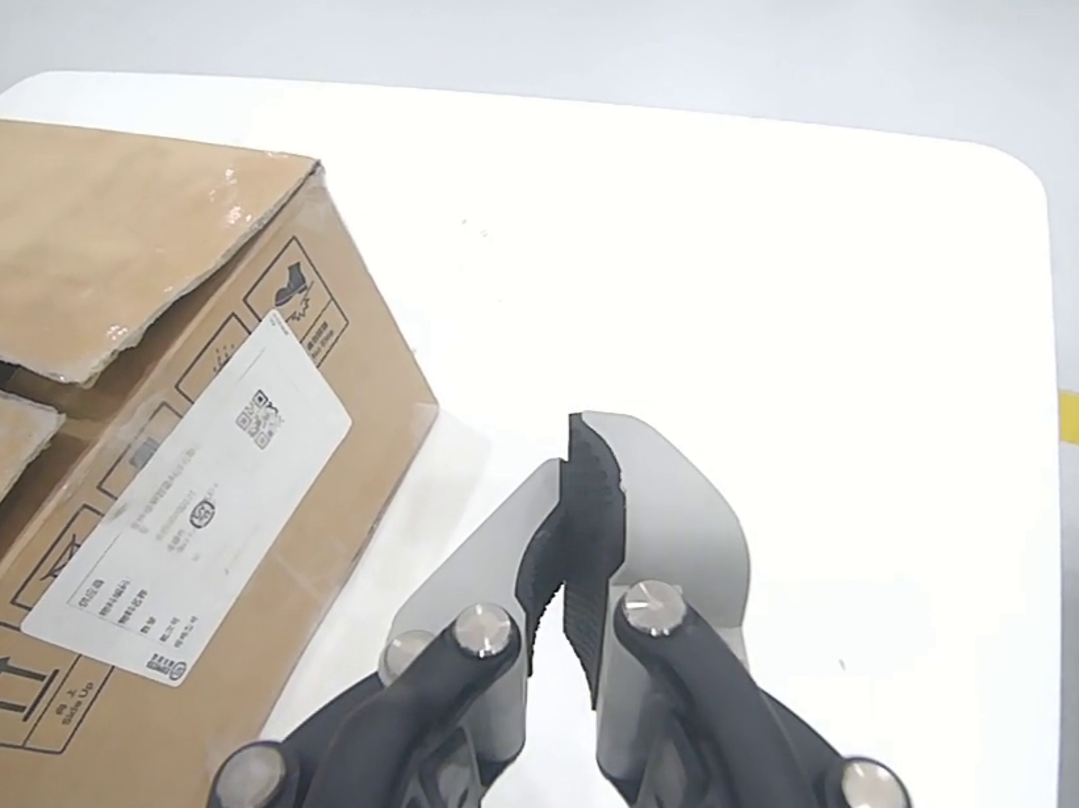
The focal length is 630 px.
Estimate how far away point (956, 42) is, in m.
1.491
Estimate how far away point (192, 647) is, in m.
0.231
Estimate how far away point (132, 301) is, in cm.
19.7
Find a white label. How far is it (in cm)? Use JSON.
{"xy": [176, 505], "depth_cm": 20.9}
